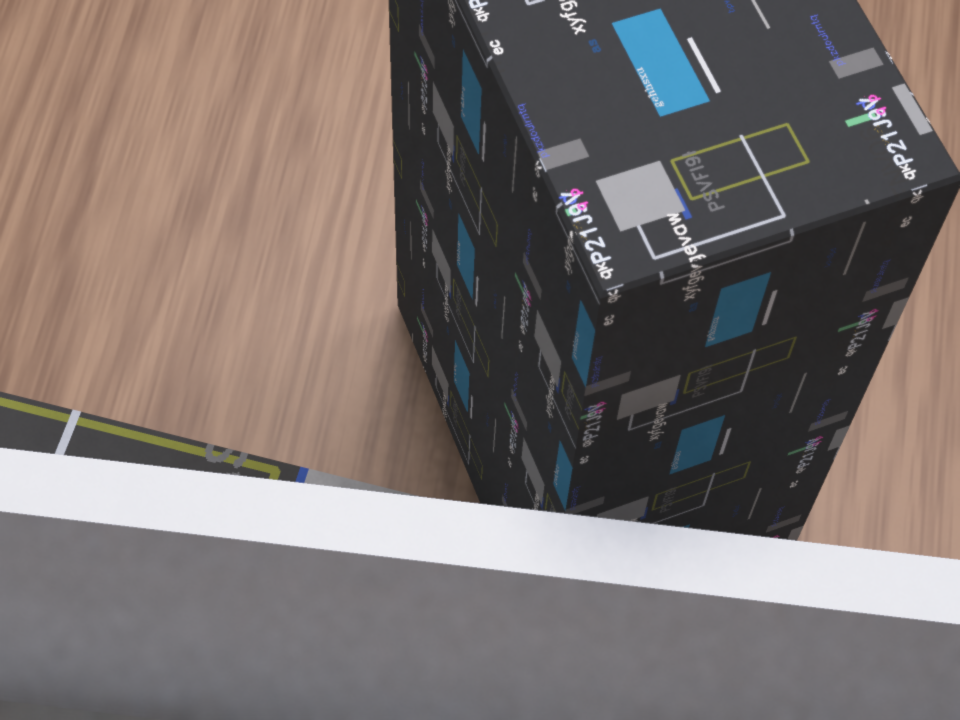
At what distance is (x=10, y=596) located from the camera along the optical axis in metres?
0.361

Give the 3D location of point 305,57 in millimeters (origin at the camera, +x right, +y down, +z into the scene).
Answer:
(-48, -84, 517)

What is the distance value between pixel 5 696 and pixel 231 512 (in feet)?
0.424

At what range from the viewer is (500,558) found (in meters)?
0.319

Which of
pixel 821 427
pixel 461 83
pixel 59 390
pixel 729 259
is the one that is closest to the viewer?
pixel 729 259

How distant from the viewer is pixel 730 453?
37.0 cm

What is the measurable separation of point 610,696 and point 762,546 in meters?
0.065

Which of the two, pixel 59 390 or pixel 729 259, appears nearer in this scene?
pixel 729 259

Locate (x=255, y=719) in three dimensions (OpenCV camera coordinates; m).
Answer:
(-0.050, 0.080, 0.415)

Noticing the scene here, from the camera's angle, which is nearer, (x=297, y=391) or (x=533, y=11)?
(x=533, y=11)

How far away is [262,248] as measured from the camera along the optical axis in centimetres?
48.8

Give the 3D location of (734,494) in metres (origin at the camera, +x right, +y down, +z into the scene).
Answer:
(0.054, 0.028, 0.393)

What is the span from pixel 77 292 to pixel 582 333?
8.33 inches

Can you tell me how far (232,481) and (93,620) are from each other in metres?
0.062

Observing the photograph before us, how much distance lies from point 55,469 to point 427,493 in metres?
0.146

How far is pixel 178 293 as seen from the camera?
48.1cm

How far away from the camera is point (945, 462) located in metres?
0.464

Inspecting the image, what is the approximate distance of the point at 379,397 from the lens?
0.468 meters

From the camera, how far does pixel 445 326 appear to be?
0.424m

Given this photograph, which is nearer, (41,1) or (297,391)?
(297,391)

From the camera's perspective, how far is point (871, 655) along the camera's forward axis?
1.097ft

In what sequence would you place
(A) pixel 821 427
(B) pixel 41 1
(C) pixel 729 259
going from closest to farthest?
(C) pixel 729 259 → (A) pixel 821 427 → (B) pixel 41 1

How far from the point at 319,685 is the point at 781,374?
0.389 feet
